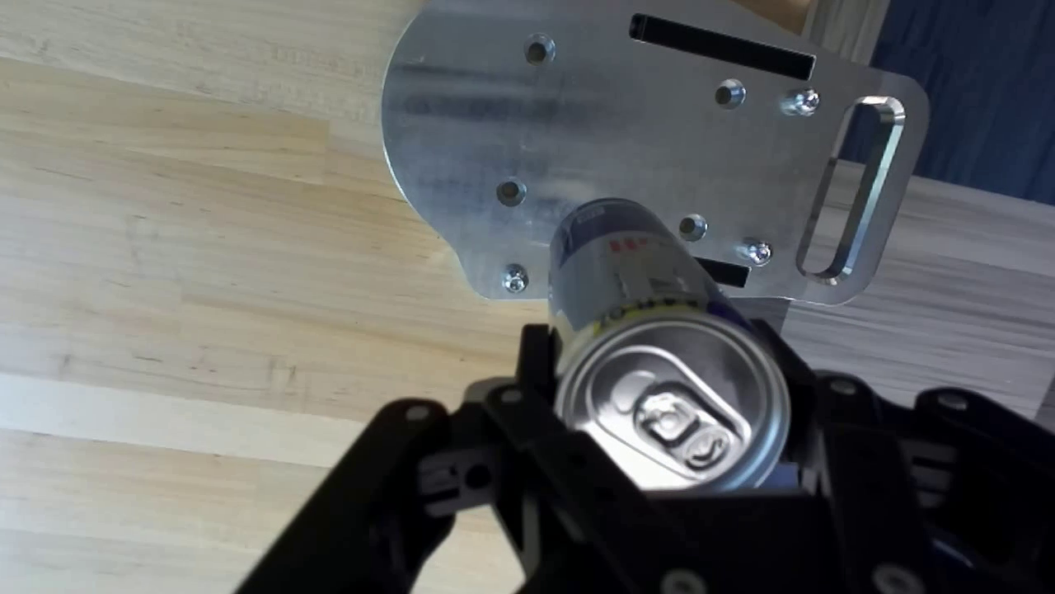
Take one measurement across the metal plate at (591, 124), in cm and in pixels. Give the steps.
Physical size ≈ 29.3 cm
Edges: (385, 145), (918, 153)
Apparent size = sqrt((918 - 385)^2 + (153 - 145)^2) = 533 px
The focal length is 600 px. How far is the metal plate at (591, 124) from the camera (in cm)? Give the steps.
Distance = focal length * physical size / apparent size = 600 * 29.3 / 533 = 33.0 cm
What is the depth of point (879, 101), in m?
0.330
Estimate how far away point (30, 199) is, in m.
0.306
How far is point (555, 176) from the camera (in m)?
0.320
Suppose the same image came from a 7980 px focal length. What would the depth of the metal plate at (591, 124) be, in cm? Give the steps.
Distance = focal length * physical size / apparent size = 7980 * 29.3 / 533 = 438.7 cm
